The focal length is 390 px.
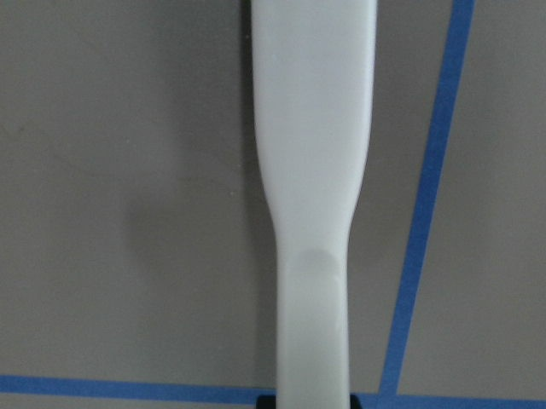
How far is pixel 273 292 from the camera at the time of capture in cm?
19.9

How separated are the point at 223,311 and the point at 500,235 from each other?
14.6 centimetres

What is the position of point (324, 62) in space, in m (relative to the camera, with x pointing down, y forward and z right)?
(-0.050, 0.139, 0.018)

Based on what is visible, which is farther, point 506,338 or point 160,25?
point 506,338

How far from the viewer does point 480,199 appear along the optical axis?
7.72 inches

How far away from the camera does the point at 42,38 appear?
16.7cm

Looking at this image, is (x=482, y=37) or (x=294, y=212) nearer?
(x=294, y=212)

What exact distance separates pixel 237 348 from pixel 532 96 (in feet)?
0.625

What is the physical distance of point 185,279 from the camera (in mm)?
194

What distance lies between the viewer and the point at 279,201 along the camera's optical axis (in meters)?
0.147

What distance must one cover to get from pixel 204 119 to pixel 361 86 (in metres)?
0.073

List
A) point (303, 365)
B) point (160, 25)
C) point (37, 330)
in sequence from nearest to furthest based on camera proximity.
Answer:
point (303, 365), point (160, 25), point (37, 330)

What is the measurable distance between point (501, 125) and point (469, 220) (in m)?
0.048

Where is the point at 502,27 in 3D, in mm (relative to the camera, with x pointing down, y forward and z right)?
(-80, 179, 104)

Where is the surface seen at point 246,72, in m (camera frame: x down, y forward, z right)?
(-0.059, 0.176, -0.012)

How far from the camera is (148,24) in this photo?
6.63 inches

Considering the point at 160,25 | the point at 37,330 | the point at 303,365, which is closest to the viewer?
the point at 303,365

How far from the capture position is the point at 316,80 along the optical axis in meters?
0.140

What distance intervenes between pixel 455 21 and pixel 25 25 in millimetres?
187

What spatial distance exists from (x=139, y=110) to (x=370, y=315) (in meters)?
0.152

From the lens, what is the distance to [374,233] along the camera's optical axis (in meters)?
0.196

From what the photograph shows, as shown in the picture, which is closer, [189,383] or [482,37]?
[482,37]

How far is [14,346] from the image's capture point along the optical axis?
19.5 cm
